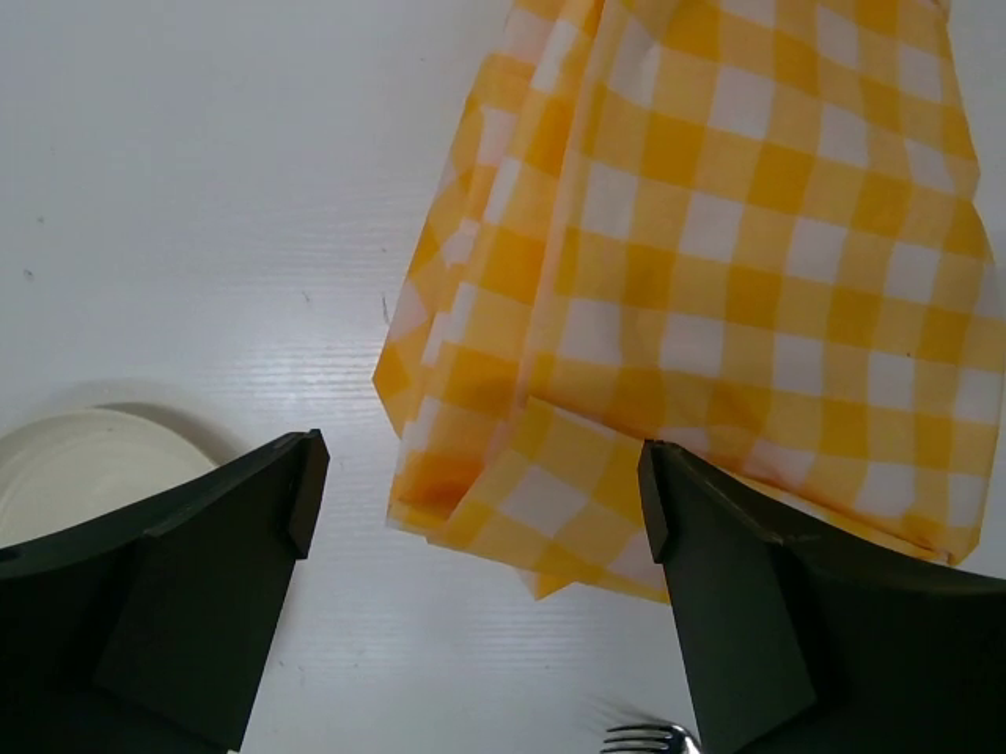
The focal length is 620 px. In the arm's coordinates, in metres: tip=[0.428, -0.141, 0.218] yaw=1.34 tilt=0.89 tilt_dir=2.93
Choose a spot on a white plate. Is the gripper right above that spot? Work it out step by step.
White plate: pixel (74, 467)
Spot straight below the gripper: (498, 423)
Offset right in the image ≈ -0.259 m
Offset up in the image ≈ -0.034 m
Image right, in the arm's axes = (cos(yaw), sin(yaw)) = (cos(1.34), sin(1.34)) = (0.229, 0.973)
Image up, in the arm's axes = (-sin(yaw), cos(yaw)) = (-0.973, 0.229)
Move = offset right * image right + offset up * image up = -0.259 * (0.229, 0.973) + (-0.034) * (-0.973, 0.229) = (-0.026, -0.260) m
New position = tip + move = (0.428, -0.141) + (-0.026, -0.260) = (0.402, -0.401) m
Distance to move = sqrt((-0.026)^2 + (-0.260)^2) = 0.261 m
Lined up (within 0.02 m)? 0.261 >= 0.02, so no
